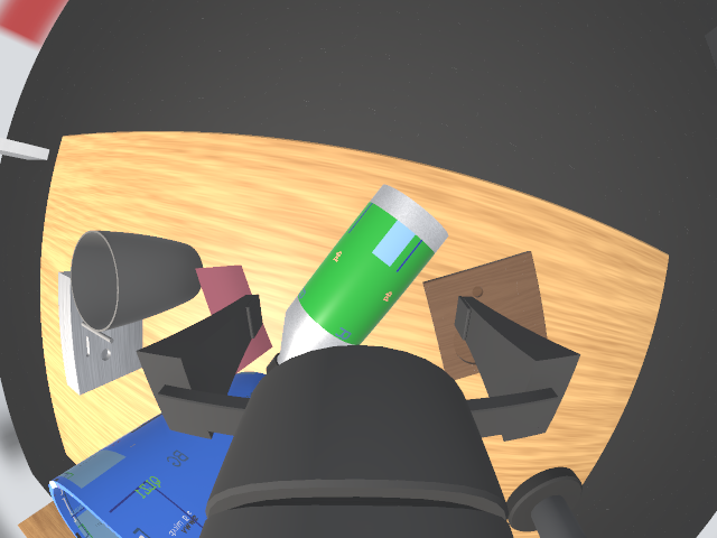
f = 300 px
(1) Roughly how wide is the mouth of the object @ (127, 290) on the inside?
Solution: ~0.07 metres.
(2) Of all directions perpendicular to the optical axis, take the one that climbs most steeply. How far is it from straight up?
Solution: ~82 degrees.
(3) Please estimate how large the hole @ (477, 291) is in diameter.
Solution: ~0.01 metres.
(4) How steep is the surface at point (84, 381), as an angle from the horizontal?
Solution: ~89 degrees.
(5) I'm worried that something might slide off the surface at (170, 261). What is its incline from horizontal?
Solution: ~86 degrees.
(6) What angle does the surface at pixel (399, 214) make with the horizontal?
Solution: ~10 degrees.
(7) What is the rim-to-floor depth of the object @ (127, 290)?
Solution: ~0.11 metres.
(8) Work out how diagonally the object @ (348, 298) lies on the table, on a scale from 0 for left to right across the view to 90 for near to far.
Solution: ~52 degrees.
